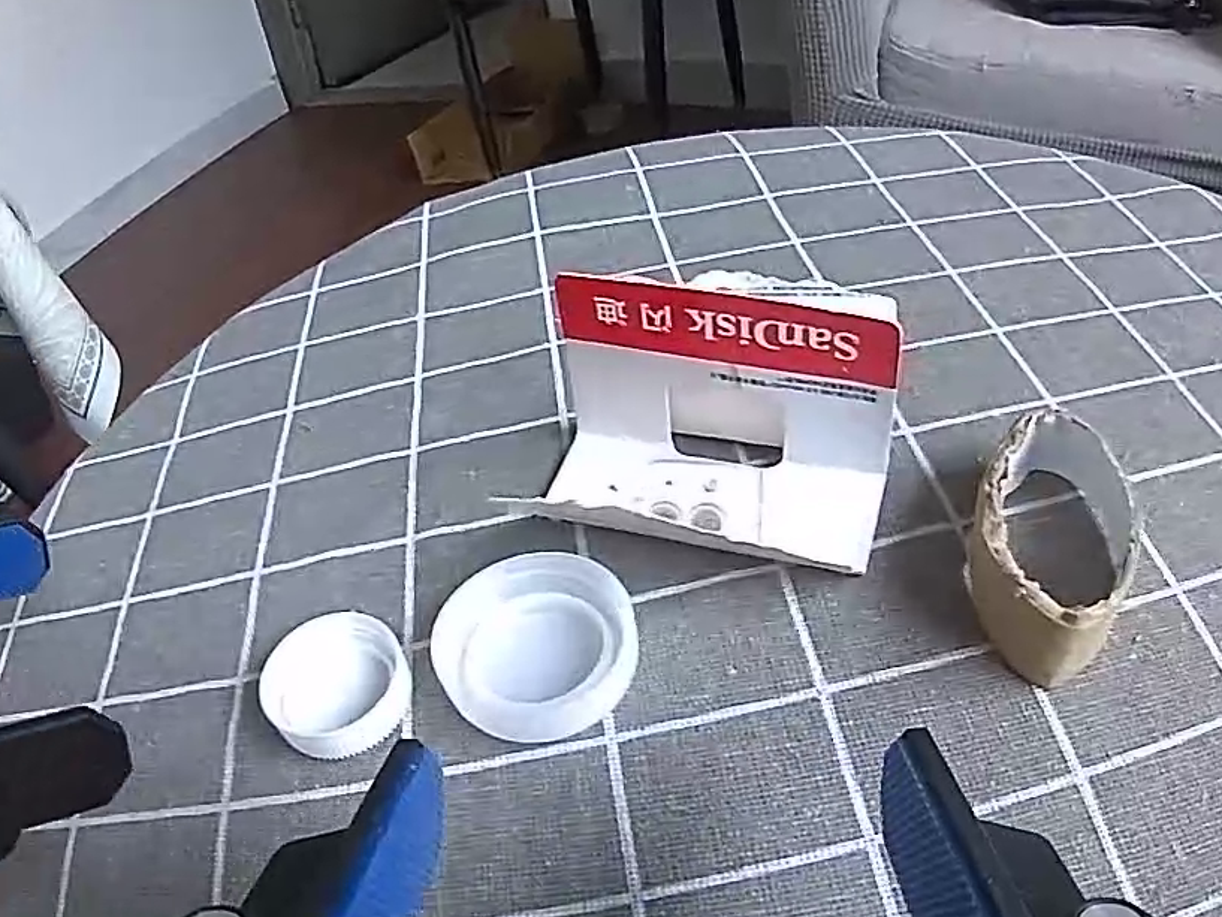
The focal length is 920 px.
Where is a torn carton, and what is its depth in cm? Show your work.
Location: (733, 409)
Edges: (569, 380), (888, 439)
Span in the image = √((888 - 569)² + (439 - 380)²) = 324 px
Physical span ≈ 7.5 cm
Distance from the camera = focal length · physical span / span in the image = 920 · 7.5 / 324 = 21.3 cm
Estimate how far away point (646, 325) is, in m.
0.20
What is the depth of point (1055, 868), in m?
0.08
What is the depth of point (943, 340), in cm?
24.3
